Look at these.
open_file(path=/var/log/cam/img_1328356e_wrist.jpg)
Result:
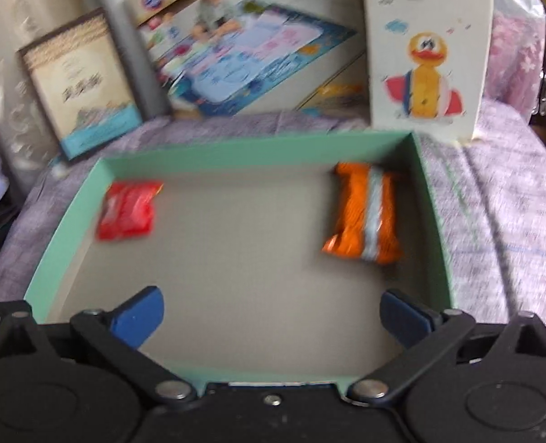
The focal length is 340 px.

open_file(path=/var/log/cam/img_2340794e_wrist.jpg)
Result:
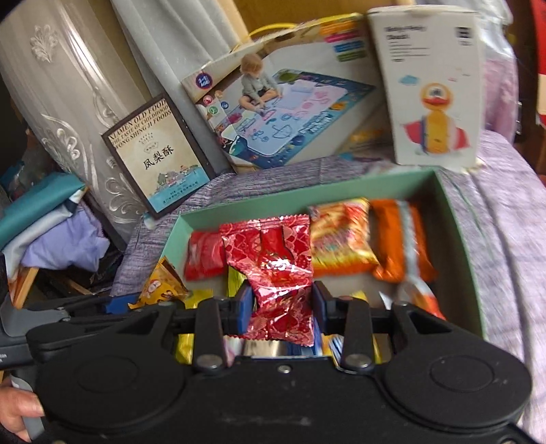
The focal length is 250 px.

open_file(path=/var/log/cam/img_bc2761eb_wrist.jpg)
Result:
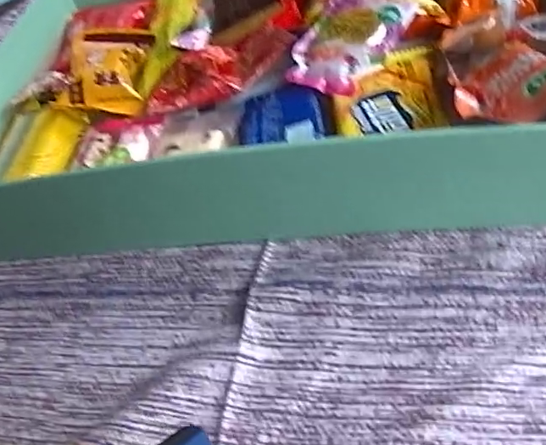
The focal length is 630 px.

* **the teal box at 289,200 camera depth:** 265 mm
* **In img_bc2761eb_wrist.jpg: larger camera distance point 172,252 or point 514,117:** point 172,252
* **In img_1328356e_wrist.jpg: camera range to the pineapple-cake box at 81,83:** 444 mm
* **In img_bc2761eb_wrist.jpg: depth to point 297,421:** 229 mm
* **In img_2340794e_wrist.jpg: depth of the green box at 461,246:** 197 mm
